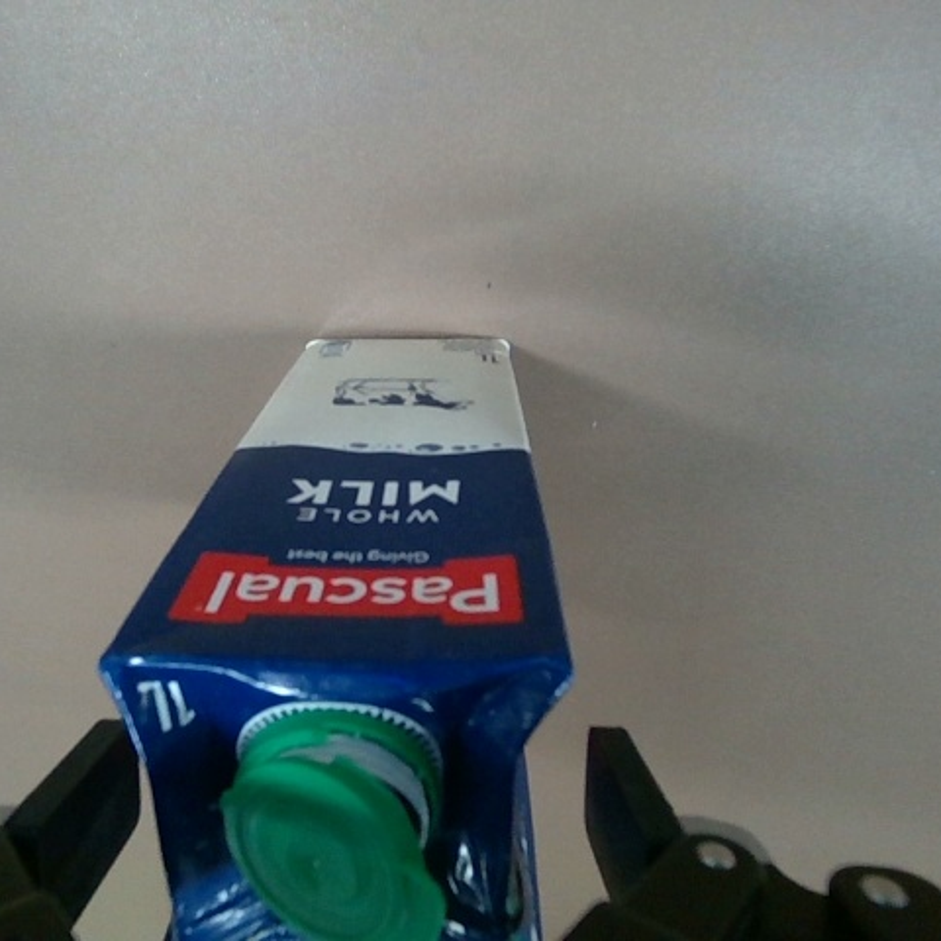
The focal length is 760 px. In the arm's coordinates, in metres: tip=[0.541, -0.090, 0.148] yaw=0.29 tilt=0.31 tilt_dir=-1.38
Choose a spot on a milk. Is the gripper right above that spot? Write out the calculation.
Milk: at (369, 569)
Where the gripper would land: (397, 486)
Error right in the picture ~ 0.004 m
Error up in the picture ~ 0.054 m (as if seen from straight overhead; perspective puts the point's pixel below the landing spot)
Picture right, in the arm's axes = (cos(yaw), sin(yaw)) = (cos(0.29), sin(0.29)) = (0.958, 0.286)
Picture up, in the arm's axes = (-sin(yaw), cos(yaw)) = (-0.286, 0.958)
Move = error right * picture right + error up * picture up = 0.004 * (0.958, 0.286) + 0.054 * (-0.286, 0.958) = (-0.012, 0.053) m
Goal = tip + move = (0.541, -0.090) + (-0.012, 0.053) = (0.529, -0.037) m
Distance to move = sqrt((-0.012)**2 + 0.053**2) = 0.054 m
Lined up (within 0.02 m)? 0.054 >= 0.02, so no
